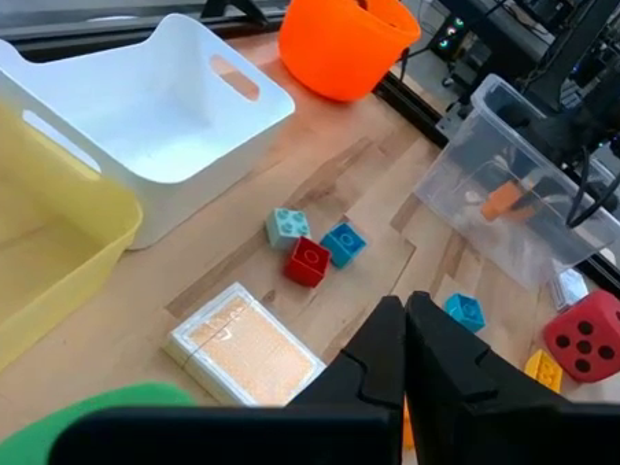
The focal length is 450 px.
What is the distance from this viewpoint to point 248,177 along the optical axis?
44.2 centimetres

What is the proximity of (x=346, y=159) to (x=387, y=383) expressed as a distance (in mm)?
505

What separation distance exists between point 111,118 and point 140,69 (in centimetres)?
5.1

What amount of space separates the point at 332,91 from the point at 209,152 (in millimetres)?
247

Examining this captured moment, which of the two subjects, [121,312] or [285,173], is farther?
[285,173]

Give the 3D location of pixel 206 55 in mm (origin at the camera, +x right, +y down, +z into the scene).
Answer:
(-95, -164, 425)

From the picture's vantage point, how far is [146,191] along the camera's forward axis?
276mm

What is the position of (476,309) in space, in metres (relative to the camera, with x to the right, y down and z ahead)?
(0.174, 0.080, 0.447)

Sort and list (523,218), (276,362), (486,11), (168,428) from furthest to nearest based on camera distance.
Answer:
(486,11), (523,218), (276,362), (168,428)

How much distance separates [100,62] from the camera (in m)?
0.363

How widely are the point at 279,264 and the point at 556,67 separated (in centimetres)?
50.6

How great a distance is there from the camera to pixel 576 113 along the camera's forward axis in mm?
474

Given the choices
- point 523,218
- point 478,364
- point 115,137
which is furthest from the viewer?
point 523,218

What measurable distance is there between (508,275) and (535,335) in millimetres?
88

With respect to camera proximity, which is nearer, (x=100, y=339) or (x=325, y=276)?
(x=100, y=339)

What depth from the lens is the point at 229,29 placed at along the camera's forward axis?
59.3 centimetres

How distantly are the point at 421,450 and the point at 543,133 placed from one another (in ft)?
1.614

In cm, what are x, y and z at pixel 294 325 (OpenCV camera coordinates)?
(-1.2, 7.4, 35.5)

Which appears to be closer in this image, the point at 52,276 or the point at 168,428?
the point at 168,428

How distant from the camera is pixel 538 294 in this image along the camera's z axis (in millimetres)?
575

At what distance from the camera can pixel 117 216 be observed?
0.943 feet

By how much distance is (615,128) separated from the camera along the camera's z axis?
44.4 centimetres

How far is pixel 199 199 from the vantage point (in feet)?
1.163
